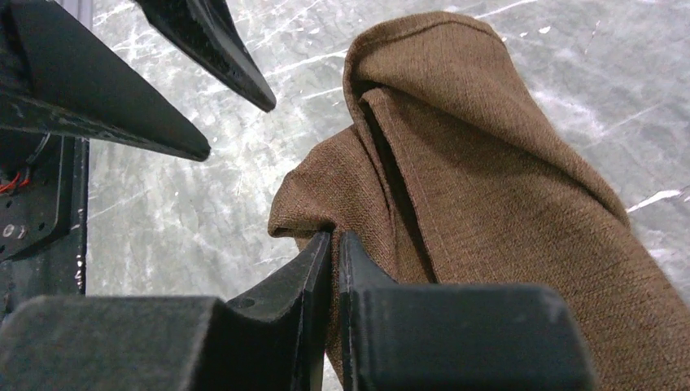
What is the distance between the camera and the point at <351, 89>?
=> 6.8 inches
I need to know which is nearer the camera, the point at <456, 83> or the point at <230, 108>.
=> The point at <456, 83>
Which of these two is further from the camera: the point at <107, 78>, the point at <462, 239>?
=> The point at <462, 239>
How far back from the lens is the point at <504, 200>?
=> 5.7 inches
The point at <230, 108> to the point at <504, 200>, how far?
=> 7.5 inches
Distance of the point at <210, 204> from the lens?
=> 8.8 inches
Please determine how far apart the point at <107, 78> and the point at <462, 239> are.
=> 5.6 inches
